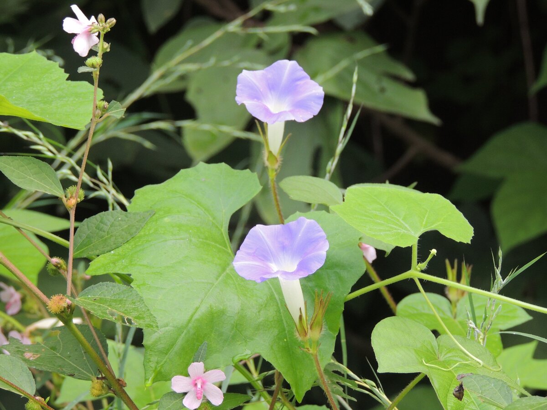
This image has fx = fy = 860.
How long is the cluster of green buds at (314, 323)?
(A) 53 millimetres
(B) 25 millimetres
B
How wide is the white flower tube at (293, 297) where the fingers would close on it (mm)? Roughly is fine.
8 millimetres
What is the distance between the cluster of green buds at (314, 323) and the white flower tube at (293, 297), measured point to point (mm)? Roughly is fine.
18 millimetres
